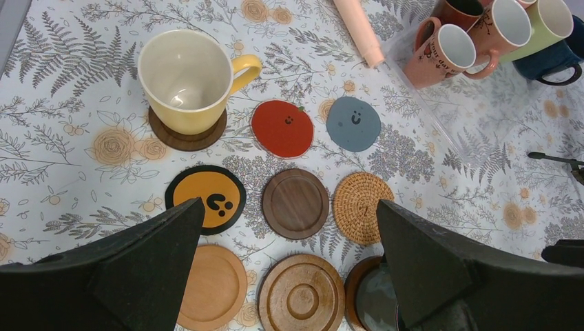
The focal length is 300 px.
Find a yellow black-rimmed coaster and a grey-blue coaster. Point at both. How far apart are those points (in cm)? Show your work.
Yellow black-rimmed coaster: pixel (207, 182), depth: about 35.1 cm
Grey-blue coaster: pixel (353, 122), depth: about 43.4 cm
Gap across the image: about 20.8 cm
Depth gap = 43.4 - 35.1 = 8.3 cm
Total distance = sqrt(gap across the image^2 + depth gap^2) = sqrt(20.8^2 + 8.3^2) = 22.4 cm
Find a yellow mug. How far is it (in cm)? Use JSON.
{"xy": [187, 70], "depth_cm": 32.7}
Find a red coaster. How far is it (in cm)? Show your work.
Location: (282, 127)
Opposite edges: (251, 119), (312, 138)
Span in the image = sqrt((312 - 251)^2 + (138 - 119)^2) = 64 px
Real span: about 8.5 cm
Distance = focal length * real span / span in the image = 300 * 8.5 / 64 = 39.8 cm
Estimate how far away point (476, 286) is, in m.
0.07
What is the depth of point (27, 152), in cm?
30.2
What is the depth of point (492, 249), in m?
0.08
